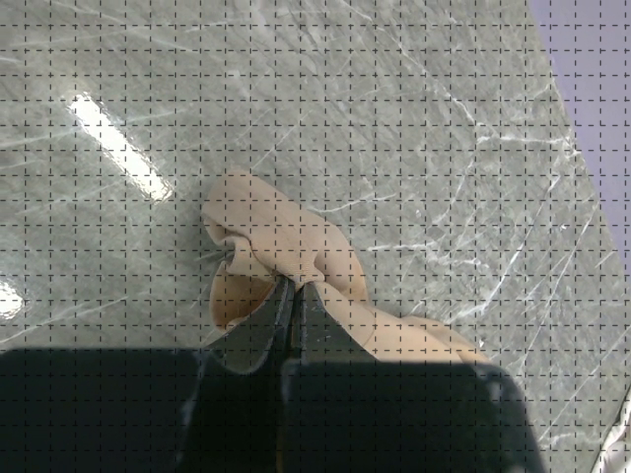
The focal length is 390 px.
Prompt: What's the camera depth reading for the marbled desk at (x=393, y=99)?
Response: 343 millimeters

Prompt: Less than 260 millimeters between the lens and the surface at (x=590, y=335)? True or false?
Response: False

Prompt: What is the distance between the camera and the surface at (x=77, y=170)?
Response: 230 millimeters

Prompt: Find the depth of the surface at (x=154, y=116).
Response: 249 millimeters

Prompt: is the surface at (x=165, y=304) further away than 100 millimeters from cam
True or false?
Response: True

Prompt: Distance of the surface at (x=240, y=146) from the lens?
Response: 278 millimeters

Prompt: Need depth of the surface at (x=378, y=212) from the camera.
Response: 343 millimeters

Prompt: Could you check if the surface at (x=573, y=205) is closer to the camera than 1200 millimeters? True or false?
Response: True

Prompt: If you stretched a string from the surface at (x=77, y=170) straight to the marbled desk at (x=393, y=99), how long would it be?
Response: 256 millimeters

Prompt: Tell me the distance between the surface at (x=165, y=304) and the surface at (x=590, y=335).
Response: 583 millimeters

